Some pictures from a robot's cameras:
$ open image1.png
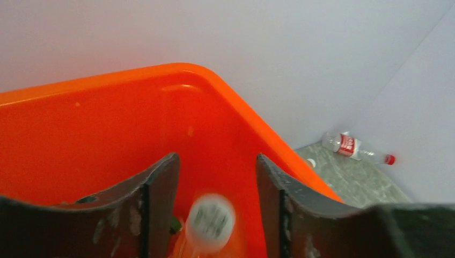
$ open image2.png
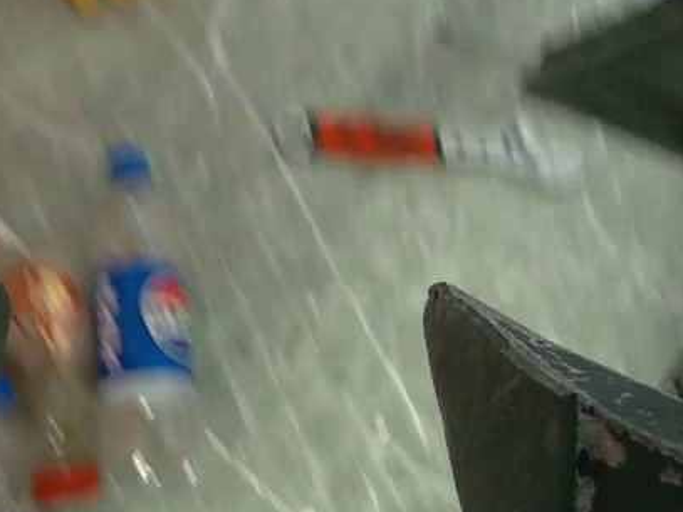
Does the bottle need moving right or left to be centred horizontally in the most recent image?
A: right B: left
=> A
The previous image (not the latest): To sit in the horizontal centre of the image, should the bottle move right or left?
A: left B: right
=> A
